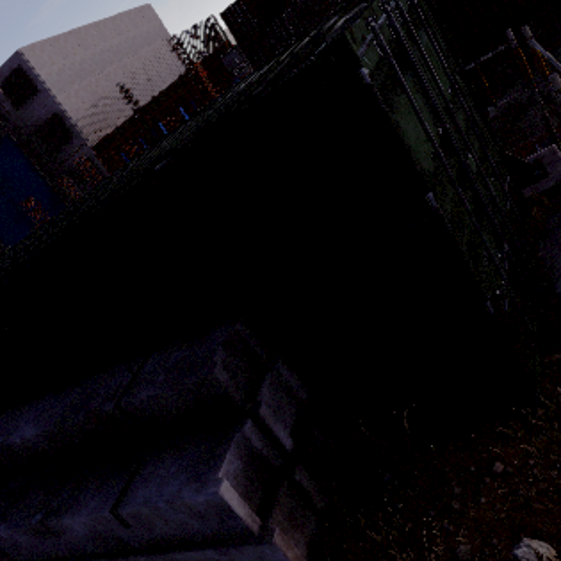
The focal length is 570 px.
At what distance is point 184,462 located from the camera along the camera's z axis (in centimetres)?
340

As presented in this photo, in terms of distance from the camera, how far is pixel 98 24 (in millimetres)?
52310

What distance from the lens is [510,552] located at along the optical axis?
3092 mm

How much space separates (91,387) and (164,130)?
36800 millimetres

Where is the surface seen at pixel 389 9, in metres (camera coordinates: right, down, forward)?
(0.59, -1.59, 3.75)

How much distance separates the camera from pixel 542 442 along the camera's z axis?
3.69 m

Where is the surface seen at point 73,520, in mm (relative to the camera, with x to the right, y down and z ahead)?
(-1416, 1635, 3553)

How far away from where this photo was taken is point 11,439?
4.38m

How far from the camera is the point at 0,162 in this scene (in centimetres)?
4288

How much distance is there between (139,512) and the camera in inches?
129

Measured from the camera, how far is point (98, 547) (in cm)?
367

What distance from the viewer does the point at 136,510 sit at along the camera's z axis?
3271mm

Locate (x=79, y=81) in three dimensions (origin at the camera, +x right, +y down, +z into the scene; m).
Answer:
(-16.54, -15.91, 45.48)
